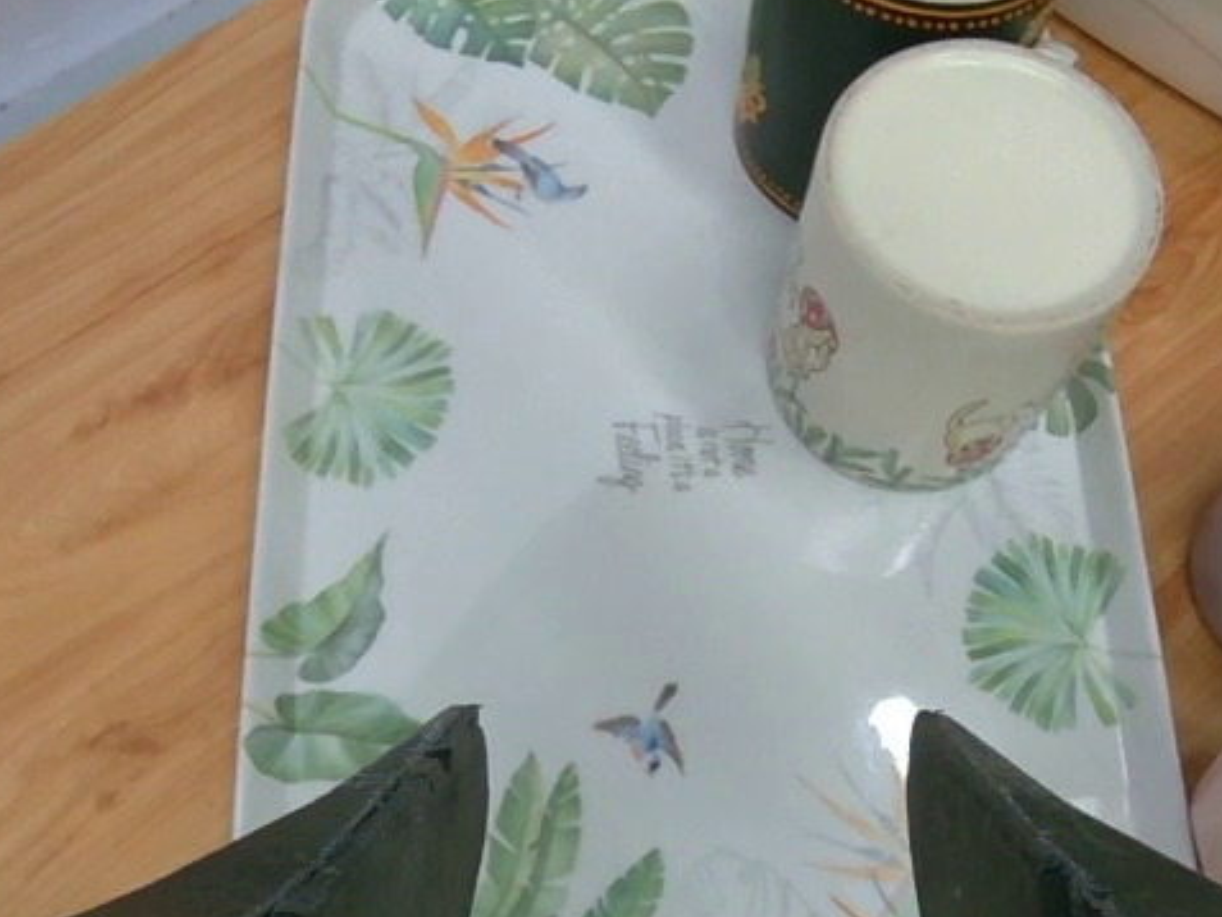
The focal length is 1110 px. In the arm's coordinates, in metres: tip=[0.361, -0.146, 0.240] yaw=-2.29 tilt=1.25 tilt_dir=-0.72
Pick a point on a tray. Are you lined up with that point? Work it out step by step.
Tray: pixel (567, 549)
Spot straight below the gripper: (683, 898)
Error right in the picture ≈ -0.042 m
Error up in the picture ≈ 0.119 m
Picture right, in the arm's axes = (cos(yaw), sin(yaw)) = (cos(-2.29), sin(-2.29)) = (-0.659, -0.752)
Picture up, in the arm's axes = (-sin(yaw), cos(yaw)) = (0.752, -0.659)
Move = error right × picture right + error up × picture up = -0.042 × (-0.659, -0.752) + 0.119 × (0.752, -0.659) = (0.117, -0.047) m
Target = tip + move = (0.361, -0.146) + (0.117, -0.047) = (0.478, -0.193) m
Length of the move = √(0.117² + (-0.047)²) = 0.126 m
Lined up (within 0.02 m)? 0.126 ≥ 0.02, so no
